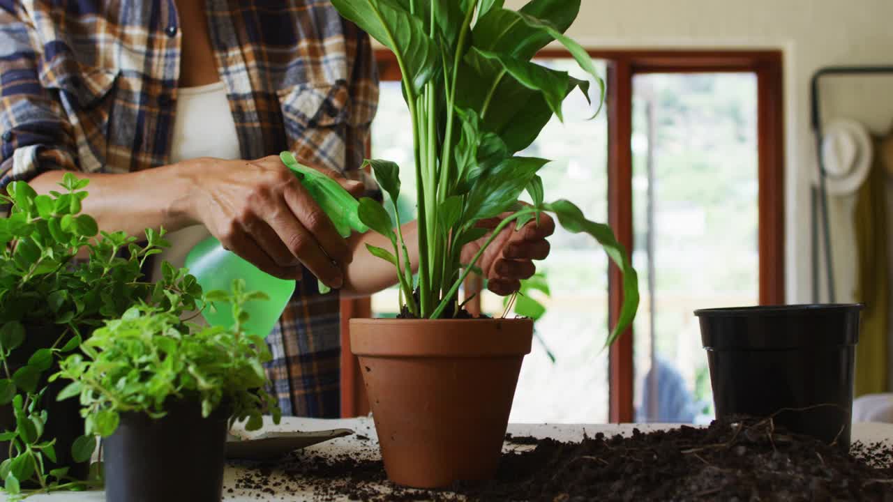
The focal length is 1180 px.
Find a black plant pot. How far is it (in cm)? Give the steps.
Location: (784, 365)
Endpoints: (702, 333), (852, 390)
Size in the image = sqrt((852 - 702)^2 + (390 - 333)^2) = 160 px
Actual size: about 14.2 cm
Depth = focal length * actual size / size in the image = 1180 * 14.2 / 160 = 104.7 cm
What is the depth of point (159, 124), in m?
1.575
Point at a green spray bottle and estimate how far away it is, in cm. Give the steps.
Location: (255, 279)
Endpoints: (204, 316), (343, 187)
Size in the image = sqrt((343 - 204)^2 + (316 - 187)^2) = 190 px
Actual size: about 19.7 cm
Depth = focal length * actual size / size in the image = 1180 * 19.7 / 190 = 122.3 cm
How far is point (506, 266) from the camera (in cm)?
117.5
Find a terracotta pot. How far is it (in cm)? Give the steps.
Location: (439, 392)
Endpoints: (434, 487), (445, 321)
Size in the image = sqrt((445 - 434)^2 + (487 - 321)^2) = 166 px
Actual size: about 14.1 cm
Depth = focal length * actual size / size in the image = 1180 * 14.1 / 166 = 100.2 cm
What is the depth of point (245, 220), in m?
1.105
